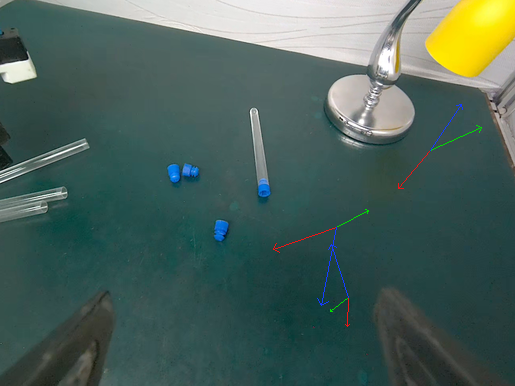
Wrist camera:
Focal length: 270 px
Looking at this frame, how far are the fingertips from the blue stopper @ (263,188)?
10.7 inches
